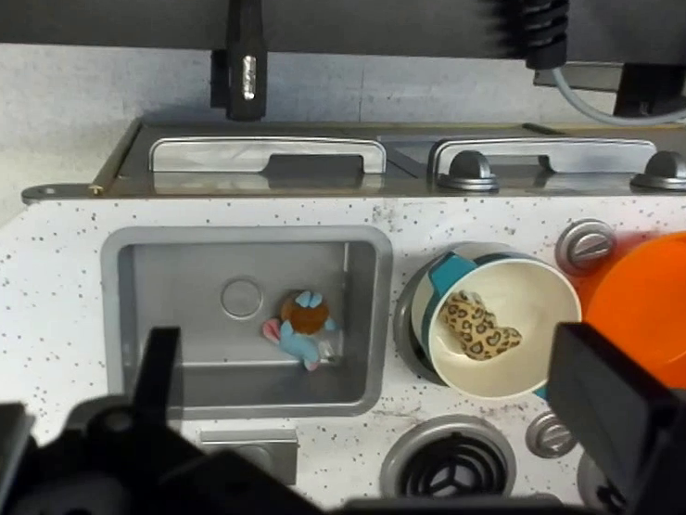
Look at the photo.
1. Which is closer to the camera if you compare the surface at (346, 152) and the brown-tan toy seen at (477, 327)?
the brown-tan toy seen at (477, 327)
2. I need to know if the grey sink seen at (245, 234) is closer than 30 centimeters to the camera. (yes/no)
no
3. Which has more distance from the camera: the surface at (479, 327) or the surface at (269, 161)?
the surface at (269, 161)
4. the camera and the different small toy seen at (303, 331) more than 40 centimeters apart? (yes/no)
yes
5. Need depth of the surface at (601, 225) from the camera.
63.6 centimeters
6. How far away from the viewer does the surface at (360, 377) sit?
65.0 centimeters
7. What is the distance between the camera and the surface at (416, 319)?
58.6 centimeters
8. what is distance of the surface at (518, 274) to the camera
57.7 centimeters
